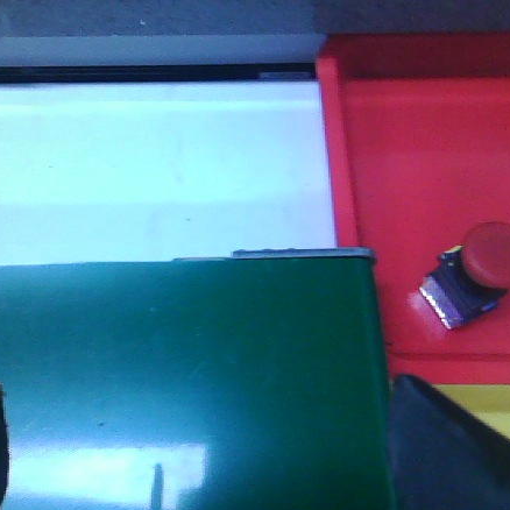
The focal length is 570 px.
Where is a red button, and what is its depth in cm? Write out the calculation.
Position in the image: (497, 255)
Endpoints: (499, 222), (499, 288)
Span in the image = 288 - 222 = 66 px
Physical span ≈ 3.6 cm
Depth = focal length × physical span / span in the image = 570 × 3.6 / 66 = 31.1 cm
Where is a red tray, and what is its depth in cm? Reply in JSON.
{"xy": [448, 127], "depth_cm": 42.7}
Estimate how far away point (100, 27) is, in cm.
38.8
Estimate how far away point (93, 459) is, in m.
0.282
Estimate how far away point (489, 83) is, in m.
0.437
